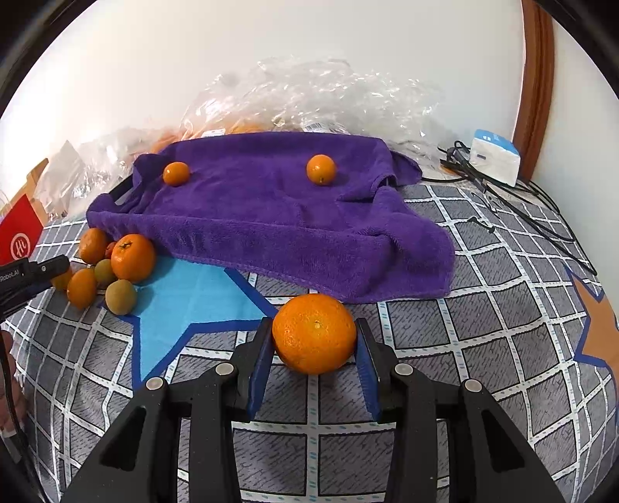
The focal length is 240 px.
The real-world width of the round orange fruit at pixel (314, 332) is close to 36 mm.
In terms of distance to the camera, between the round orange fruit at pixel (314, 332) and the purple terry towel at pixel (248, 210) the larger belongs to the purple terry towel.
